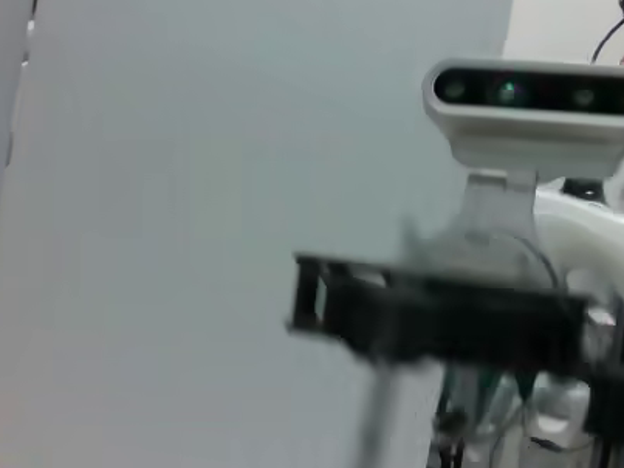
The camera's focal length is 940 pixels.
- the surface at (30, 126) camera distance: 80 cm
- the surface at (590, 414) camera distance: 191 cm
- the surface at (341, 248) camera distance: 78 cm
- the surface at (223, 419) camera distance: 79 cm
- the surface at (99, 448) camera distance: 80 cm
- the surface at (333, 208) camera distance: 78 cm
